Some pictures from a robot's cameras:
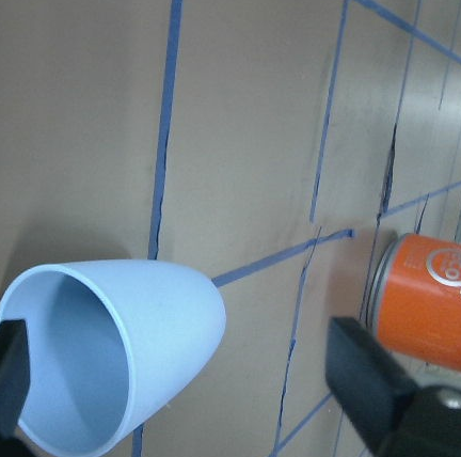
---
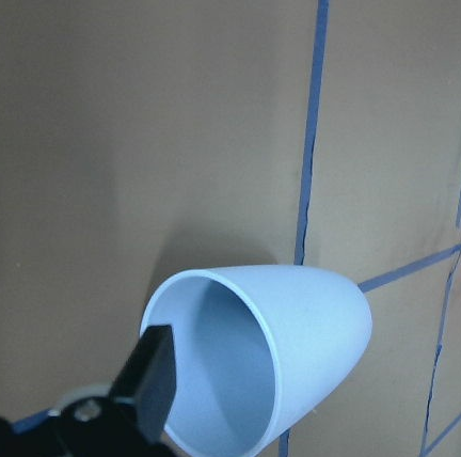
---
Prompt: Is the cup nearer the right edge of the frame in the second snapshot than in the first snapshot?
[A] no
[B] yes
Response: B

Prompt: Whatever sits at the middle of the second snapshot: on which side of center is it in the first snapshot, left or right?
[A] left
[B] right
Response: A

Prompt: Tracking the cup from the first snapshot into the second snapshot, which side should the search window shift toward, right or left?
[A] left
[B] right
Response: B

